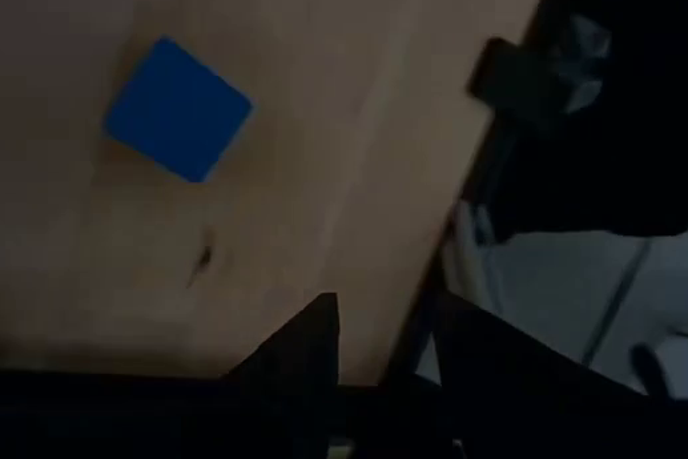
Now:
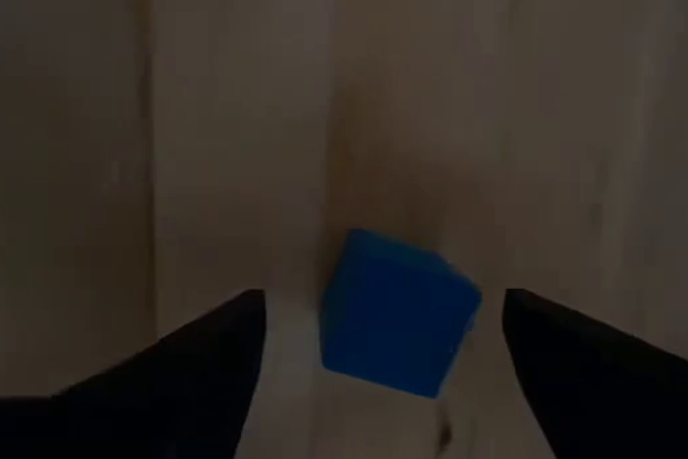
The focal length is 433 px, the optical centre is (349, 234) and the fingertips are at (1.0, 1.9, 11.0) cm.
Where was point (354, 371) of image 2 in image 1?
[134, 140]
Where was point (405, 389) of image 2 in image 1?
[176, 169]
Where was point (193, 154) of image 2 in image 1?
out of view
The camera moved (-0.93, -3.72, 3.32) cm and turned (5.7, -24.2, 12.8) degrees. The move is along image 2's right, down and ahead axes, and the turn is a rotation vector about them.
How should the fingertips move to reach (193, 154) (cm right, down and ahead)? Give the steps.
Same point in image 1: out of view, so can't triangulate
Depth: about 12.3 cm
Right of the camera = (x - centre x) * depth / focal length = (193 - 349) * 12.3 / 433 = -4.4 cm
Down from the camera = (y - centre y) * depth / focal length = (154 - 234) * 12.3 / 433 = -2.3 cm
Offset = (right, down, depth) - fingertips = (-4.4, -2.3, 12.3) - (1.0, 1.9, 11.0) = (-5.4, -4.2, 1.3) cm
Would the fingertips close on that exact spot? no
